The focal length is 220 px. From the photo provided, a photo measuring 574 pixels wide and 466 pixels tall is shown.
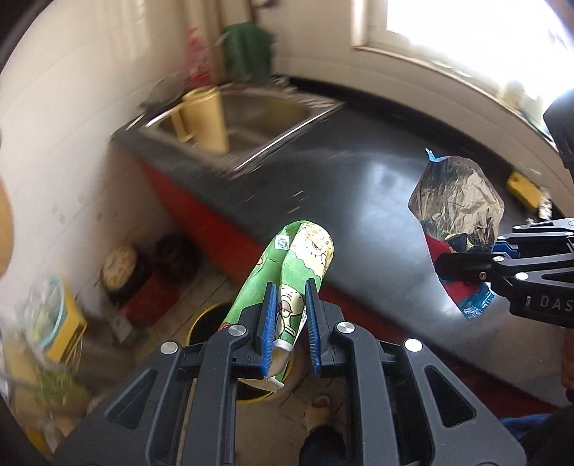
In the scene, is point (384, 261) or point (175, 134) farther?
point (175, 134)

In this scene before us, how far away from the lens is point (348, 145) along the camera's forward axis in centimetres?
38.3

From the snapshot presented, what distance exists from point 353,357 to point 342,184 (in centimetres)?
28.7

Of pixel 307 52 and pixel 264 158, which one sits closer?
pixel 264 158

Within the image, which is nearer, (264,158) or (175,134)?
(264,158)

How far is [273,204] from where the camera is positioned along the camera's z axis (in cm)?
30.0

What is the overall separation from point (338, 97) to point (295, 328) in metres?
0.637

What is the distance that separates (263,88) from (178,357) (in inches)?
27.79

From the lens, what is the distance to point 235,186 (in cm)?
32.5

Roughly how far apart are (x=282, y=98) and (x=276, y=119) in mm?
70

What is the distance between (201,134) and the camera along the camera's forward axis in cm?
55.7

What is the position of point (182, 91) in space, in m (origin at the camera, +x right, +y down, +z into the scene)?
(-0.401, -0.541, 0.647)

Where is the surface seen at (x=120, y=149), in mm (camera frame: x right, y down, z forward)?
(-651, -326, 628)

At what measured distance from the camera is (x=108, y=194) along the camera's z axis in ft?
2.212

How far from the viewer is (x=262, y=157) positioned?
36.0 centimetres

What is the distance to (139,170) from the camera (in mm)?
753

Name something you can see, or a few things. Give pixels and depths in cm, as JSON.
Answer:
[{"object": "crumpled green cartoon-printed wrapper", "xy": [300, 265], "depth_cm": 16.0}]

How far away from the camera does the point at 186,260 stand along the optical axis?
3.098 ft
